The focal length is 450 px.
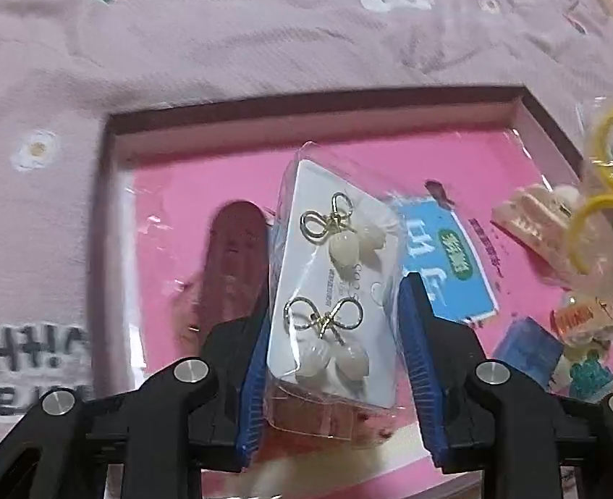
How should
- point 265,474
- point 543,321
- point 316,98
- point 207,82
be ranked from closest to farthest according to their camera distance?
1. point 265,474
2. point 543,321
3. point 316,98
4. point 207,82

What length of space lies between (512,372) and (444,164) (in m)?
0.238

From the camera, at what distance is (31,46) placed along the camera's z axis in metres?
0.298

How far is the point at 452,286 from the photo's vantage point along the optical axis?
0.242m

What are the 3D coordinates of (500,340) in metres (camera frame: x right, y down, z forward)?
(0.105, 0.053, 0.227)

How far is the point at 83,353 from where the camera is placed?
0.196 metres

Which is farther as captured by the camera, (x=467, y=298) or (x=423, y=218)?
(x=423, y=218)

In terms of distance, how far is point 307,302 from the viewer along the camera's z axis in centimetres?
10.5

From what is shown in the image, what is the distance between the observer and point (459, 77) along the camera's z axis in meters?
0.341

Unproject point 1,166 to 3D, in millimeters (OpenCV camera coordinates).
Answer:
(-202, -46, 240)

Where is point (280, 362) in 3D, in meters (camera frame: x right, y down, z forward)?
(-0.006, 0.025, 0.096)

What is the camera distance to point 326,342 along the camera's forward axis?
0.336 feet

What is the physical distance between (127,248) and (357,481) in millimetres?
167

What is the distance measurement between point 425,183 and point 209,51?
0.629 feet

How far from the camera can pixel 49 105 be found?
26.9cm

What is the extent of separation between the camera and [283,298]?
104 mm

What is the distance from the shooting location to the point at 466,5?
42.2cm

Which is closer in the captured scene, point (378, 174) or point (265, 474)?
point (265, 474)

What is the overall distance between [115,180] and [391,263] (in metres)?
0.188

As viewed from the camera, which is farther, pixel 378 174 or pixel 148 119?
pixel 378 174

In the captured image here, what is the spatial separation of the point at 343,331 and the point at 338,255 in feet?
0.064

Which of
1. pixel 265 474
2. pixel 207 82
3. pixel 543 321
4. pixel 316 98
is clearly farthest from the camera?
pixel 207 82

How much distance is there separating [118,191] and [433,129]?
221 millimetres
